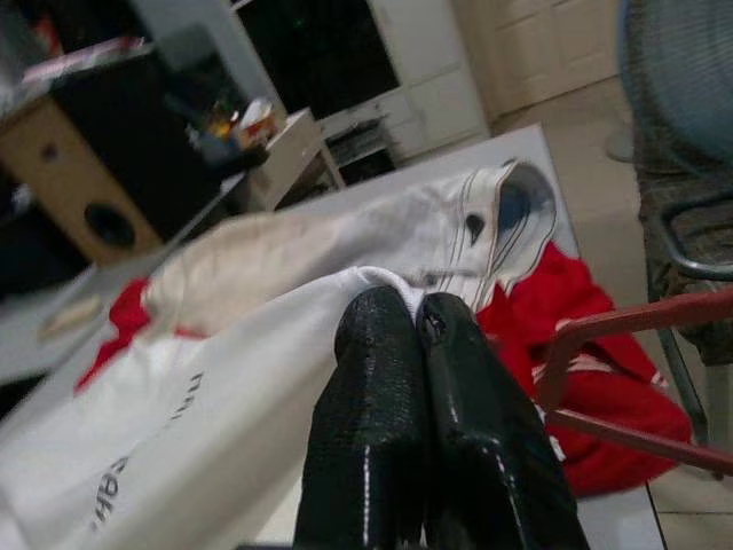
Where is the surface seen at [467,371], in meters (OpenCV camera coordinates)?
(0.014, 0.014, 0.067)

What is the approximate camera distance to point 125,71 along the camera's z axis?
2.900ft

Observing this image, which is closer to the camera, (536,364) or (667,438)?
(667,438)

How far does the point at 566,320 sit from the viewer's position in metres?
0.287

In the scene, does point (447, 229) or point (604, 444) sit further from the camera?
point (447, 229)

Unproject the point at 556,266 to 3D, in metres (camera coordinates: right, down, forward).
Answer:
(0.131, -0.009, 0.324)

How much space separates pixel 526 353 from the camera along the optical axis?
257mm

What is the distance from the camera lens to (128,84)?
34.83 inches

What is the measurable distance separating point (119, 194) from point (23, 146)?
7.29 inches

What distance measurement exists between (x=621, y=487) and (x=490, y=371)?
0.210 metres

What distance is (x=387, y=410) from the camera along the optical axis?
0.060m

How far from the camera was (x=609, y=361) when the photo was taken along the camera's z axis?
272mm

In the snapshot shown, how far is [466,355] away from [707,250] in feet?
2.611

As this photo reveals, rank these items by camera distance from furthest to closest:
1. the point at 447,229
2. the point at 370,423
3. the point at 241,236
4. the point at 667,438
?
the point at 241,236
the point at 447,229
the point at 667,438
the point at 370,423

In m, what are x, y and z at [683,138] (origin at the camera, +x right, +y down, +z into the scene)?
(0.432, -0.194, 0.628)

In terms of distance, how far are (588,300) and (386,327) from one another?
25.8cm

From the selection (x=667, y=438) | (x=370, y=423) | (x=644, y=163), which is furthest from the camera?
(x=644, y=163)

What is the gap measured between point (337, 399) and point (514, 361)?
20.3 centimetres

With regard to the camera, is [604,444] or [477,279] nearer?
[604,444]

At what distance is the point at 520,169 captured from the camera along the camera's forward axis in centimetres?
39.1

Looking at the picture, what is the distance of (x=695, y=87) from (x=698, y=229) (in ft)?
0.816

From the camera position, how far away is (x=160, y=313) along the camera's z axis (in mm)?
473

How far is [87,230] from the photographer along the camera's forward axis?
90.3cm
